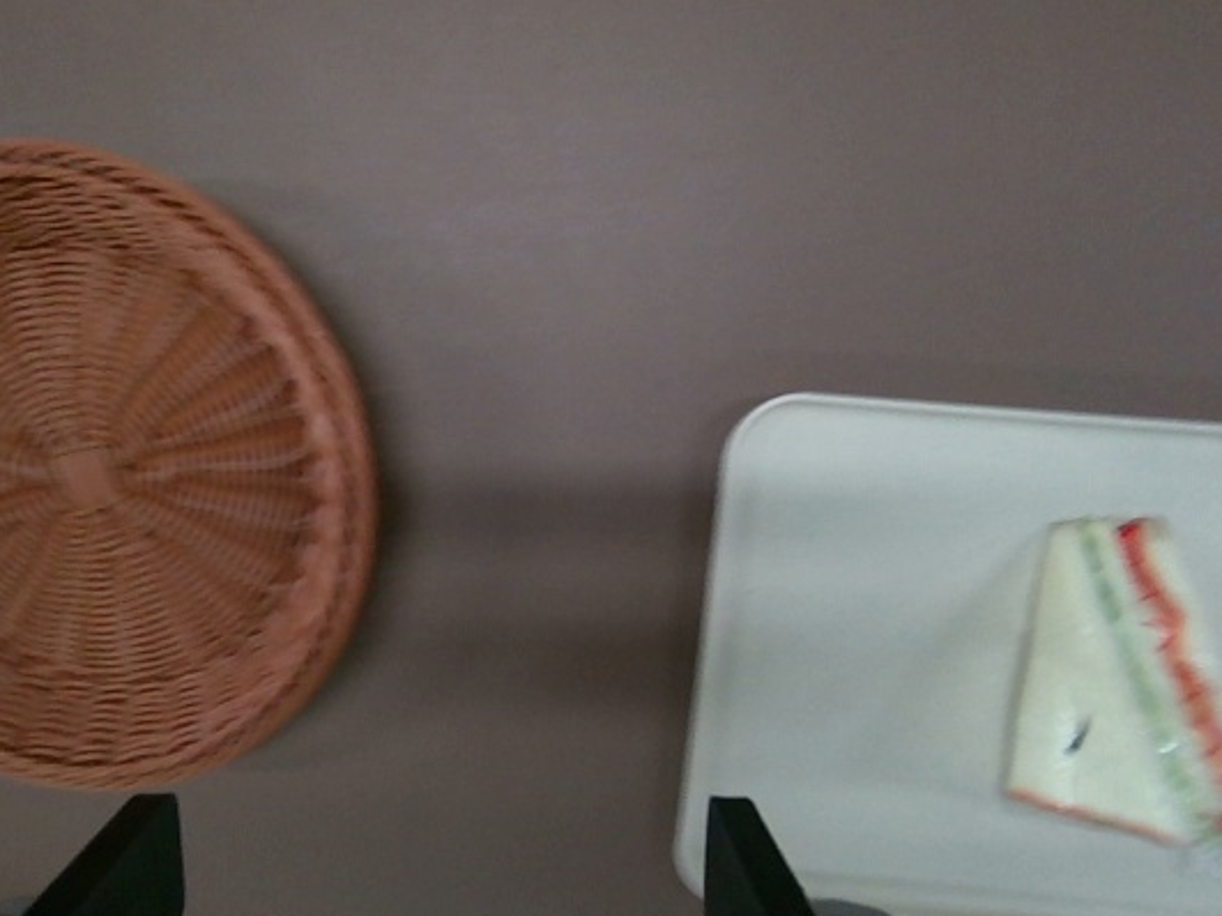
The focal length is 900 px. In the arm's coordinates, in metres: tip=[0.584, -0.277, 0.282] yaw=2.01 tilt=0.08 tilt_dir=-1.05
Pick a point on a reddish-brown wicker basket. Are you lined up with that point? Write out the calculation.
Reddish-brown wicker basket: pixel (51, 463)
Where the gripper would land: (533, 528)
Error right in the image: about -0.236 m
Error up in the image: about 0.034 m
Image right, in the arm's axes = (cos(yaw), sin(yaw)) = (cos(2.01), sin(2.01)) = (-0.425, 0.905)
Image up, in the arm's axes = (-sin(yaw), cos(yaw)) = (-0.905, -0.425)
Move = error right * image right + error up * image up = -0.236 * (-0.425, 0.905) + 0.034 * (-0.905, -0.425) = (0.070, -0.228) m
Goal = tip + move = (0.584, -0.277) + (0.070, -0.228) = (0.654, -0.505) m
Length of the move = sqrt(0.070^2 + (-0.228)^2) = 0.239 m
Lined up (within 0.02 m)? 0.239 >= 0.02, so no
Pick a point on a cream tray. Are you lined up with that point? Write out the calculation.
Cream tray: pixel (859, 650)
Where the gripper would land: (533, 528)
Error right in the image: about 0.162 m
Error up in the image: about -0.062 m
Image right, in the arm's axes = (cos(yaw), sin(yaw)) = (cos(2.01), sin(2.01)) = (-0.425, 0.905)
Image up, in the arm's axes = (-sin(yaw), cos(yaw)) = (-0.905, -0.425)
Move = error right * image right + error up * image up = 0.162 * (-0.425, 0.905) + (-0.062) * (-0.905, -0.425) = (-0.013, 0.173) m
Goal = tip + move = (0.584, -0.277) + (-0.013, 0.173) = (0.571, -0.104) m
Length of the move = sqrt((-0.013)^2 + 0.173^2) = 0.173 m
Lined up (within 0.02 m)? 0.173 >= 0.02, so no
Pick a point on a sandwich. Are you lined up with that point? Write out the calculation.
Sandwich: pixel (1124, 687)
Where the gripper would land: (533, 528)
Error right in the image: about 0.262 m
Error up in the image: about -0.063 m
Image right, in the arm's axes = (cos(yaw), sin(yaw)) = (cos(2.01), sin(2.01)) = (-0.425, 0.905)
Image up, in the arm's axes = (-sin(yaw), cos(yaw)) = (-0.905, -0.425)
Move = error right * image right + error up * image up = 0.262 * (-0.425, 0.905) + (-0.063) * (-0.905, -0.425) = (-0.054, 0.264) m
Goal = tip + move = (0.584, -0.277) + (-0.054, 0.264) = (0.530, -0.013) m
Length of the move = sqrt((-0.054)^2 + 0.264^2) = 0.269 m
Lined up (within 0.02 m)? 0.269 >= 0.02, so no
